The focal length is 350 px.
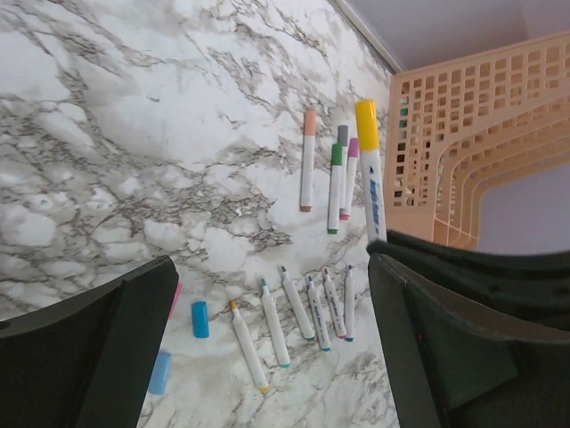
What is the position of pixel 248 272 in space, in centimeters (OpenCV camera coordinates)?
(-4.1, 5.5, 36.1)

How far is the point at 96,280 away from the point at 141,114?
12.8cm

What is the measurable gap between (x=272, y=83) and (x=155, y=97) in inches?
5.78

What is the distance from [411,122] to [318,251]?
0.299 m

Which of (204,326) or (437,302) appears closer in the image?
(437,302)

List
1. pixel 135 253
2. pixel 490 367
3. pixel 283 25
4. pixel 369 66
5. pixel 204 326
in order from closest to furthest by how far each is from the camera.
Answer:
pixel 490 367, pixel 135 253, pixel 204 326, pixel 283 25, pixel 369 66

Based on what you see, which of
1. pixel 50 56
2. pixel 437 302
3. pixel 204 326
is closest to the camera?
pixel 437 302

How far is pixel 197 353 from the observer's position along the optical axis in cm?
31.3

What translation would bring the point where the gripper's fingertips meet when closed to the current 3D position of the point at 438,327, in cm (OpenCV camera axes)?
(4.3, 0.8, -6.5)

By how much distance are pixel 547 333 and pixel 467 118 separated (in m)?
0.544

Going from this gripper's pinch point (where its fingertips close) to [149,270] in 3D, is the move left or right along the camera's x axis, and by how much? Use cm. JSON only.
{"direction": "left", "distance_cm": 4.1}

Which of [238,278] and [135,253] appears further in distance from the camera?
[238,278]

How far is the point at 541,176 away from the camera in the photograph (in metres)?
0.744

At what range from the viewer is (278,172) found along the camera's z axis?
39.3 centimetres

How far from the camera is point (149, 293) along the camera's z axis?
11.9cm

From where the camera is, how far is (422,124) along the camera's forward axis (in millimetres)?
578

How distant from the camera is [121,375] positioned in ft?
0.327

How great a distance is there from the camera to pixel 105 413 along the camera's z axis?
0.091m

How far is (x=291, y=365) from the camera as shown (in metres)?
0.418

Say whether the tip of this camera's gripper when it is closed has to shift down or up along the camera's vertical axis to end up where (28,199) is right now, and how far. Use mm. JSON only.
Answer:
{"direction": "up", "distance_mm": 30}

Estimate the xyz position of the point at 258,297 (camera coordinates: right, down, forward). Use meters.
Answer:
(-0.031, 0.084, 0.372)

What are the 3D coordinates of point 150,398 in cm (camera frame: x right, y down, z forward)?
(-11.1, 14.4, 27.8)

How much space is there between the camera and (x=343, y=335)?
1.609 feet

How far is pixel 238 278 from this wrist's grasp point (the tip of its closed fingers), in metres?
0.208

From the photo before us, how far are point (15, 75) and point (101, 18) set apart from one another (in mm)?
73

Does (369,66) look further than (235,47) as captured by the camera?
Yes

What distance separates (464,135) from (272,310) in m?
0.397
